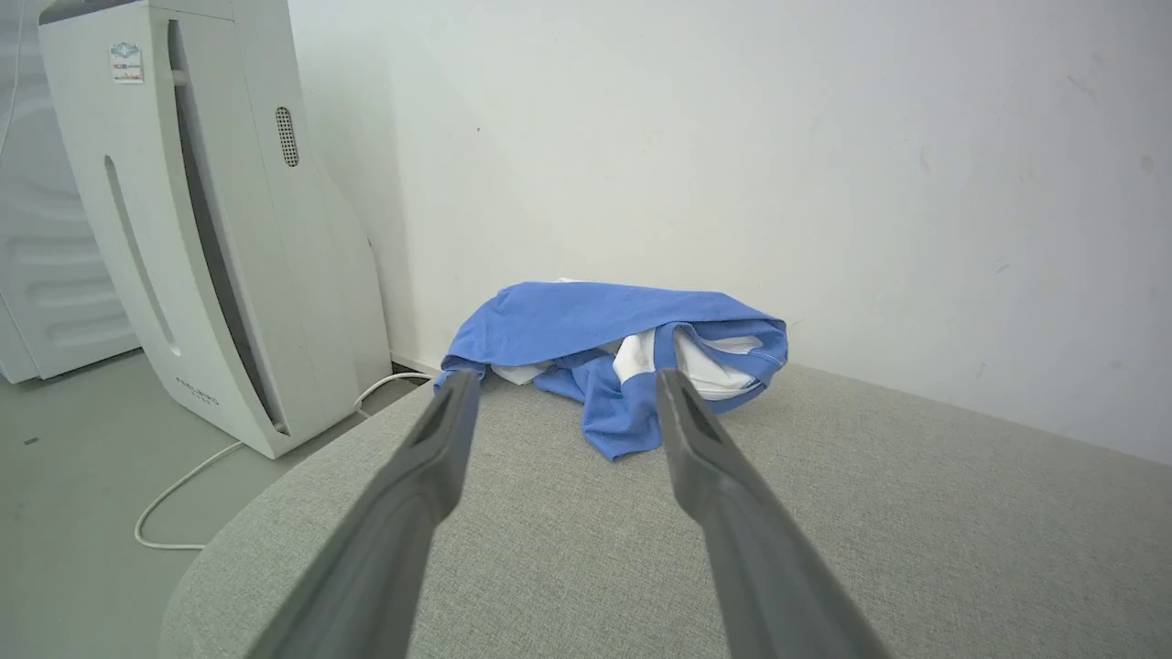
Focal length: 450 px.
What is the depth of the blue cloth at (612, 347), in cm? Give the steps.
True size ≈ 14.0 cm
Edge pixels: (604, 455), (618, 285)
Size in the image = √((618 - 604)² + (455 - 285)²) = 171 px
Depth = focal length × true size / size in the image = 450 × 14.0 / 171 = 36.8 cm
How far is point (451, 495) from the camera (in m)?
0.082
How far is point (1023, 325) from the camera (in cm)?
51.9
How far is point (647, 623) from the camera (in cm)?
22.6
